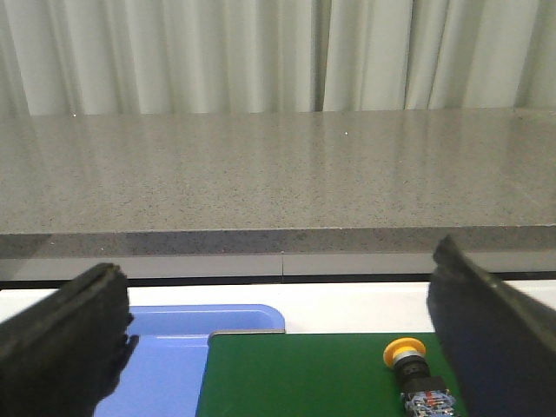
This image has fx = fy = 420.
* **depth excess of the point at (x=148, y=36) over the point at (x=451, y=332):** 1.01m
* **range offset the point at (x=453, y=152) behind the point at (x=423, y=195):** 0.18m
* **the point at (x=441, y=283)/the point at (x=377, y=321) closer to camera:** the point at (x=441, y=283)
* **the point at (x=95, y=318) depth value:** 0.08m
